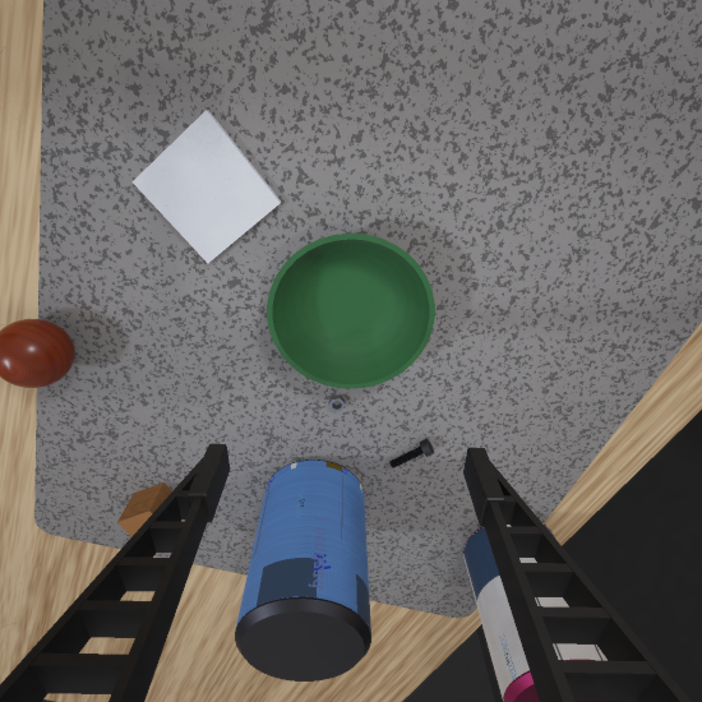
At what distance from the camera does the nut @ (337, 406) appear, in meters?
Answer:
0.29 meters
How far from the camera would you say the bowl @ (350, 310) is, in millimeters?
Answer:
256 millimeters
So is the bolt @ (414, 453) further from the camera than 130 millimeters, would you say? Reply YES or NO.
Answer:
YES
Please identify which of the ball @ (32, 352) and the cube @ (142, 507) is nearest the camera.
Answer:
the ball
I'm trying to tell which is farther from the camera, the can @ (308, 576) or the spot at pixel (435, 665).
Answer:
the spot at pixel (435, 665)
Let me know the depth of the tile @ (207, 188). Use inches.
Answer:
9 inches
